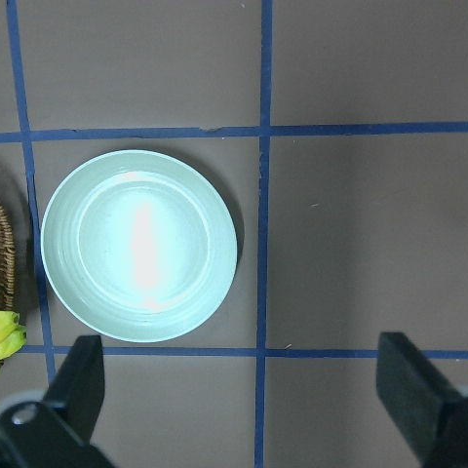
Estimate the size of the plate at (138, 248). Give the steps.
Actual size ≈ 19.5 cm
Edge pixels: (41, 246), (236, 246)
Size in pixels = 236 − 41 = 195 px
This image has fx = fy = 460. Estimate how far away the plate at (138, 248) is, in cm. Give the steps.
Depth = focal length × actual size / size in pixels = 460 × 19.5 / 195 = 46.0 cm
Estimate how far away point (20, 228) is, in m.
0.481
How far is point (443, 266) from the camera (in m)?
0.463
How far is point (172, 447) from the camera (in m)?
0.536
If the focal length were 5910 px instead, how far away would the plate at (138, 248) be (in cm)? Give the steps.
Depth = focal length × actual size / size in pixels = 5910 × 19.5 / 195 = 591.0 cm
